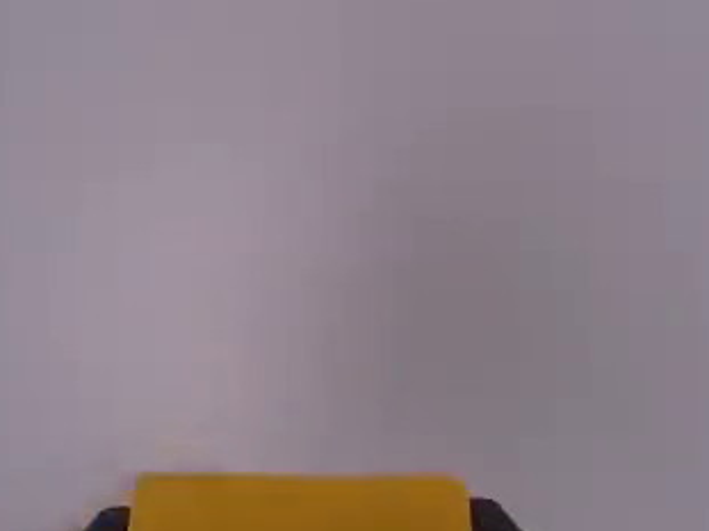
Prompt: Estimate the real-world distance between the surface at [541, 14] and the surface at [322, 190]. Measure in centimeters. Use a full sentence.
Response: The surface at [322, 190] lies at a distance from the surface at [541, 14] of about 7.3 centimeters.

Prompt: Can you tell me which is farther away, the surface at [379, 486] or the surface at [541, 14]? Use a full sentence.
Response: Of the surface at [379, 486] and the surface at [541, 14], the one sitting further away is the surface at [541, 14].

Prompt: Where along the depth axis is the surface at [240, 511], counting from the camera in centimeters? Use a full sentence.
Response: The surface at [240, 511] is at a depth of 8.4 centimeters.

